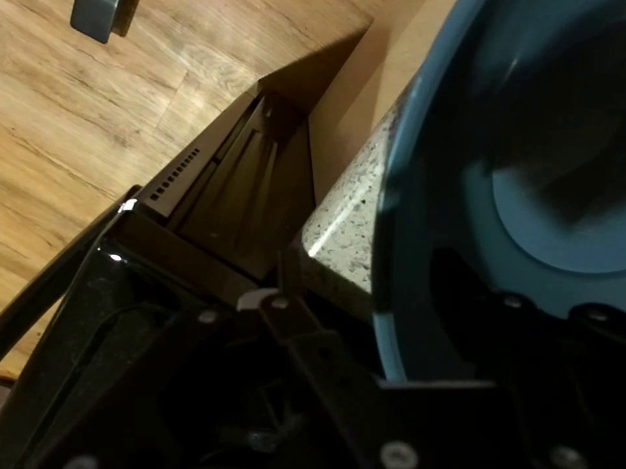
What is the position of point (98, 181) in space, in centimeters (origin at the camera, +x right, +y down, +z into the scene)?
(-52.3, -12.9, 113.4)

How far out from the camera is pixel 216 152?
1.421 feet

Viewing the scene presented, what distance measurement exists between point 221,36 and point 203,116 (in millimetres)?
177

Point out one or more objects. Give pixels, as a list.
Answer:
- bowl (546, 243)

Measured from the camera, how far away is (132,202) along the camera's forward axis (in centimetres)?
26.8

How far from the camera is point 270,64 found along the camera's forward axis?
103.9cm

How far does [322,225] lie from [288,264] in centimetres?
13.5

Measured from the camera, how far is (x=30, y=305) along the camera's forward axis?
1.051ft

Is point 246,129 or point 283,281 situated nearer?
point 283,281

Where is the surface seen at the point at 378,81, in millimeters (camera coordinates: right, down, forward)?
(72, -171, 538)

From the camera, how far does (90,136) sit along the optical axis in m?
1.09

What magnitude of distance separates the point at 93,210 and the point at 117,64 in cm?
36.1

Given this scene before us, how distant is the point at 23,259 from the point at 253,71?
0.77 metres

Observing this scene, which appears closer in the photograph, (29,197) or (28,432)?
(28,432)

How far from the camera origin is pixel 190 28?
1.01 metres

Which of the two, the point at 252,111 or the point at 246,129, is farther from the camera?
the point at 252,111

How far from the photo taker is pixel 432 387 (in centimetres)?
9.7

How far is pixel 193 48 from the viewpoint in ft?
3.36
